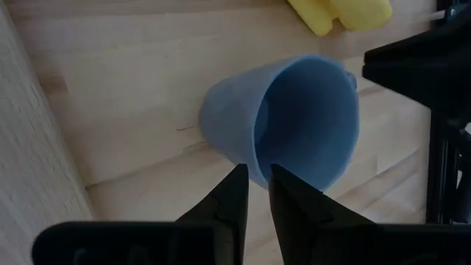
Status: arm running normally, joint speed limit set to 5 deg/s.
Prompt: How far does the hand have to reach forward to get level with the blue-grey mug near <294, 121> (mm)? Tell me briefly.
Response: Close to 97mm.

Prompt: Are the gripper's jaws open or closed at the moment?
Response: The jaws look nearly closed, with only a narrow gap between them.

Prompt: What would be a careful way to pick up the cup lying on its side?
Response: Grip it gently by its rim or wall, and keep it from rolling as you lift it.

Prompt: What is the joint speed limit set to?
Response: The joint speed limit is set to 5 deg/s.

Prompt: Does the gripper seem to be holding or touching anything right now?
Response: The fingertips are right at the cup's rim and may be touching it, but it doesn't look lifted.

